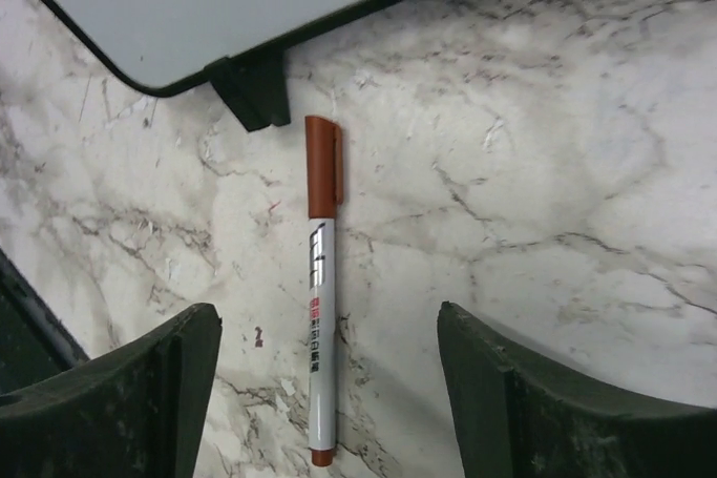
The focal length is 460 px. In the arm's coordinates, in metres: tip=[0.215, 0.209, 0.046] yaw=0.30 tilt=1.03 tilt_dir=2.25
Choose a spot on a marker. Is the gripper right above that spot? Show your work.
Marker: pixel (323, 131)
Where the gripper would land: (377, 307)
Offset right in the picture ~ -0.016 m
Offset up in the picture ~ 0.069 m
Picture right, in the arm's axes = (cos(yaw), sin(yaw)) = (cos(0.30), sin(0.30)) = (0.955, 0.296)
Picture up, in the arm's axes = (-sin(yaw), cos(yaw)) = (-0.296, 0.955)
Move = offset right * picture right + offset up * picture up = -0.016 * (0.955, 0.296) + 0.069 * (-0.296, 0.955) = (-0.036, 0.061) m
Target = tip + move = (0.215, 0.209) + (-0.036, 0.061) = (0.179, 0.270) m
Distance to move = sqrt((-0.036)**2 + 0.061**2) = 0.071 m
Lined up (within 0.02 m)? 0.071 >= 0.02, so no
